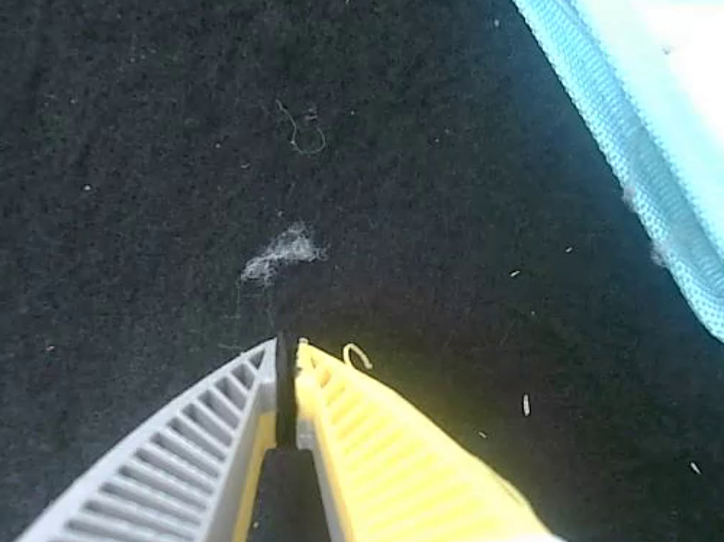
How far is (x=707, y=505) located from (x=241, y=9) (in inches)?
7.46

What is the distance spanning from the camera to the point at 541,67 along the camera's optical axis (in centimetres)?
19.4

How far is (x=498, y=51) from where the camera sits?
19.3 cm

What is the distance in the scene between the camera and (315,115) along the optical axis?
7.38 inches

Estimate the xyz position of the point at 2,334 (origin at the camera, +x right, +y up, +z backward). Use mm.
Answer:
(-94, -17, -173)

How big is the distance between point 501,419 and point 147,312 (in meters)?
0.100

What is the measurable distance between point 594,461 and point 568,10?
0.393 feet

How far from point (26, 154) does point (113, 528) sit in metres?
0.128

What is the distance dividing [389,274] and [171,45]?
0.294 feet

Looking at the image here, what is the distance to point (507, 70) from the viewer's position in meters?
0.192

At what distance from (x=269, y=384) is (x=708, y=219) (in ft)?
0.343

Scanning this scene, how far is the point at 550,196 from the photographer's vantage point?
7.41 inches

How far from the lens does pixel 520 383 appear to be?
7.17 inches

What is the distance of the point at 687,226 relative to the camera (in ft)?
0.540

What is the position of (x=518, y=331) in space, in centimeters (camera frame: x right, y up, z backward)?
(4.3, -1.7, -18.4)

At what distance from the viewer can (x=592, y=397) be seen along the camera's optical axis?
18.3 cm

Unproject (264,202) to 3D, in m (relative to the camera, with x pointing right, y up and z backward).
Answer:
(-0.027, 0.019, -0.183)

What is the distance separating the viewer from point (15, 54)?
0.601 feet
